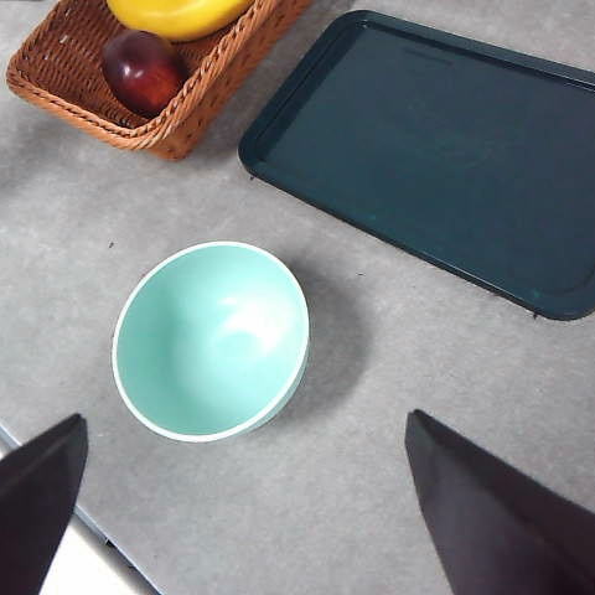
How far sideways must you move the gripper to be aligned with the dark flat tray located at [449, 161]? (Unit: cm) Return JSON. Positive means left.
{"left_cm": -13.5}
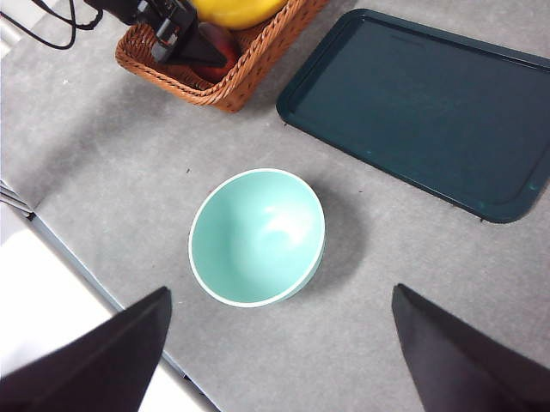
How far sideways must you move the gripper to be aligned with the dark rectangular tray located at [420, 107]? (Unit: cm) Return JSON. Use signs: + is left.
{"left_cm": -13.5}
